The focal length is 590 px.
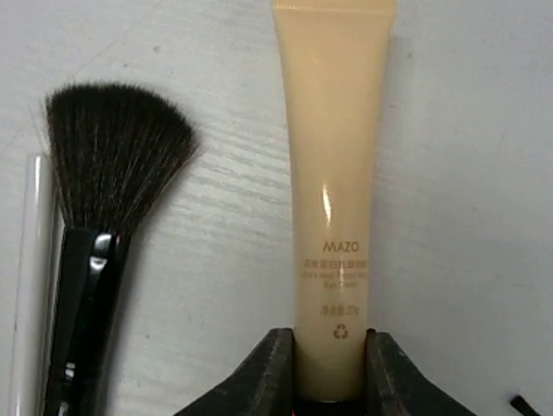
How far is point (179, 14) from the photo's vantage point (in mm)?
170

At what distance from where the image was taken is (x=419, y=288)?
0.162m

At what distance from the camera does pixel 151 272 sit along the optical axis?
0.543ft

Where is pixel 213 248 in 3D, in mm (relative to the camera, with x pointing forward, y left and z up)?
(165, 17, -11)

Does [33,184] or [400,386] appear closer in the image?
[400,386]

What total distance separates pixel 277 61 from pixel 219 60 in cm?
1.6

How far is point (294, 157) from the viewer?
0.152m

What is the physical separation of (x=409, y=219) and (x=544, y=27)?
67 mm

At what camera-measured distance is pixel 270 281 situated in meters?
0.164

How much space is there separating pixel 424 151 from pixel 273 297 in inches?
2.32

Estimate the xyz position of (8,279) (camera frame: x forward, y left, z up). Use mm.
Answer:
(168, 74, -20)

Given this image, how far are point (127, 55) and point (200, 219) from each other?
49 mm

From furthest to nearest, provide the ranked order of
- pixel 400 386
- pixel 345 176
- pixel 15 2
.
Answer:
1. pixel 15 2
2. pixel 345 176
3. pixel 400 386

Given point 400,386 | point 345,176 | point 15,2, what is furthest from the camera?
point 15,2

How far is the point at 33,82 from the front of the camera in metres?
0.170

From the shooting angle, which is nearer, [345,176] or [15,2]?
[345,176]

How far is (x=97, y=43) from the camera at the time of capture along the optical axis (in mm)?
170

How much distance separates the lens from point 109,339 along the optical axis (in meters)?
0.160

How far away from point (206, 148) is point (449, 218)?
2.78 inches

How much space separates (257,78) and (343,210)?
0.153ft

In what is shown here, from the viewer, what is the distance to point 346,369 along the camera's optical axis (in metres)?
0.146

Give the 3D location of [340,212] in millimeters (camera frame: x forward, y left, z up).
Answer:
(149, -16, -1)
